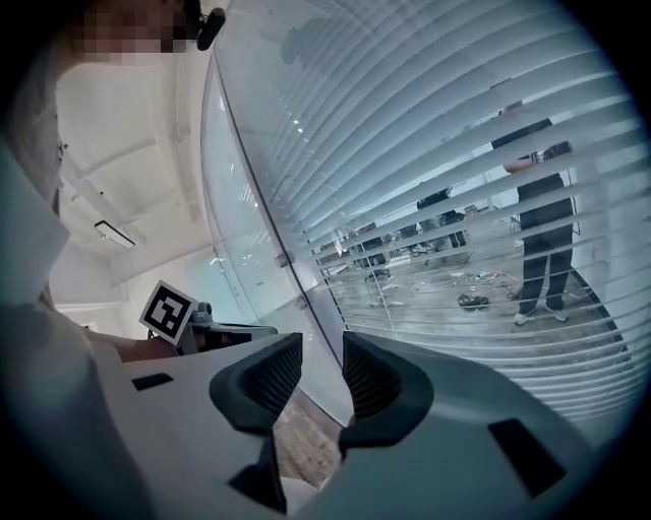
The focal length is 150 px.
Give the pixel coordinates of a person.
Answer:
(538,239)

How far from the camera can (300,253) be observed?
347 millimetres

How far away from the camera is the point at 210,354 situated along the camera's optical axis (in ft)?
0.207

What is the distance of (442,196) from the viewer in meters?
0.119

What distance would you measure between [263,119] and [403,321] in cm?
48.9

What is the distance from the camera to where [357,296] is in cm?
25.9

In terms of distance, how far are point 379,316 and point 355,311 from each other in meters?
0.054

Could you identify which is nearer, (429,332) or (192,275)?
(429,332)

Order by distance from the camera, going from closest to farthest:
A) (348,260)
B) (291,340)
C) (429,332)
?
(291,340)
(429,332)
(348,260)

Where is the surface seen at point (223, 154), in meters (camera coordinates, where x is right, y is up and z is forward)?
(-0.402, 0.409, 0.479)

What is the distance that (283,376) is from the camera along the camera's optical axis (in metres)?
0.082

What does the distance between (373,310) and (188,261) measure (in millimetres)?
4436

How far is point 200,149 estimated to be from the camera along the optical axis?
3.171 ft

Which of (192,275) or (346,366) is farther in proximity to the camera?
(192,275)

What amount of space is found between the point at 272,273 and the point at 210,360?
42.4cm

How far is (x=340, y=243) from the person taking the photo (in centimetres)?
24.9

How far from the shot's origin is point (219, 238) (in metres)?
1.417

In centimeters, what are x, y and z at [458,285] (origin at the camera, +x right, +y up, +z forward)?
(14.2, -3.0, 13.1)
